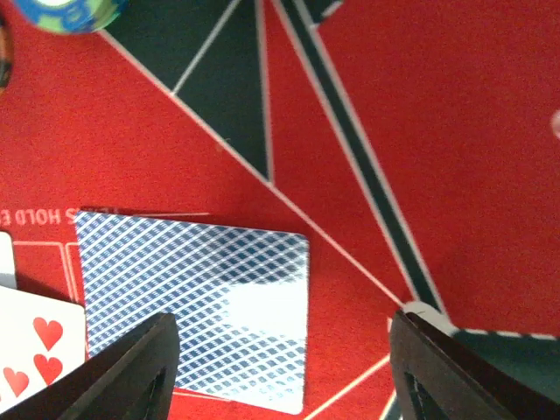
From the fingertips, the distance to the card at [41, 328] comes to 4 inches.
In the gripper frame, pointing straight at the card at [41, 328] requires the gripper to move down.
